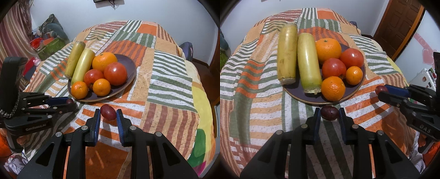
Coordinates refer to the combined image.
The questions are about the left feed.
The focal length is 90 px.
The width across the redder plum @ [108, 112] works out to 1.9 cm.
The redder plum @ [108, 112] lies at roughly 11.2 cm from the camera.
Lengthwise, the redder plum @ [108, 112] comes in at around 2.7 cm.
